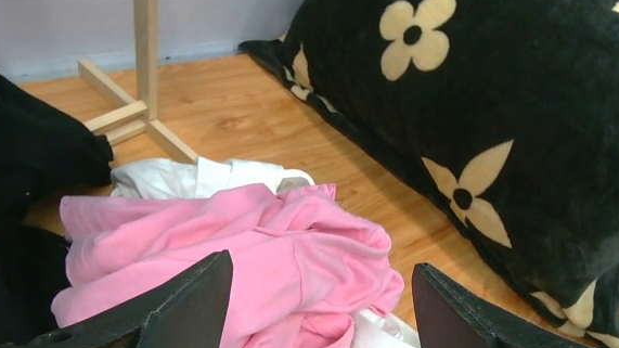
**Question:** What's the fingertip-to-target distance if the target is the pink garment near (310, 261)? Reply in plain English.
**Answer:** The straight-line distance between the gripper tips and the pink garment near (310, 261) is 143mm.

